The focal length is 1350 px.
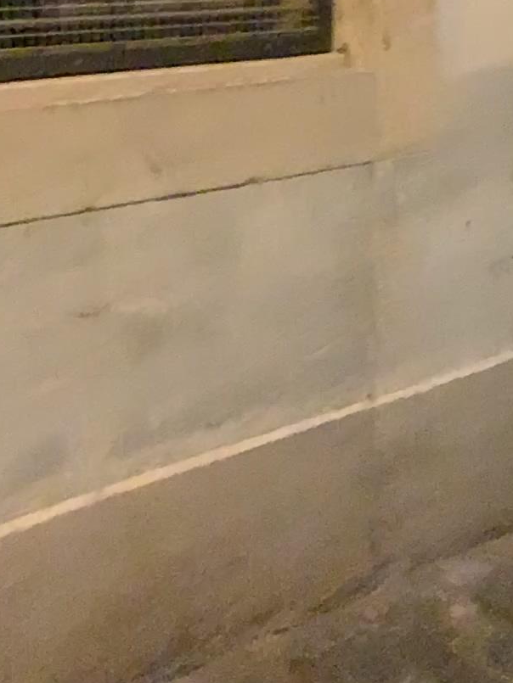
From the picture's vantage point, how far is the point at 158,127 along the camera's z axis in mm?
1973

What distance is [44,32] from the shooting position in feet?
6.35

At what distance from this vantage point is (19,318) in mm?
1896

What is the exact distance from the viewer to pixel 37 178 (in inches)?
73.0

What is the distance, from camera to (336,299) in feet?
7.62

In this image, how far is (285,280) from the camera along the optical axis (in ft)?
7.33

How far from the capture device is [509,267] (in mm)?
2627

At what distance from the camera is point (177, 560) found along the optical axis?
2176 millimetres

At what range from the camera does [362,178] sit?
2.30 metres
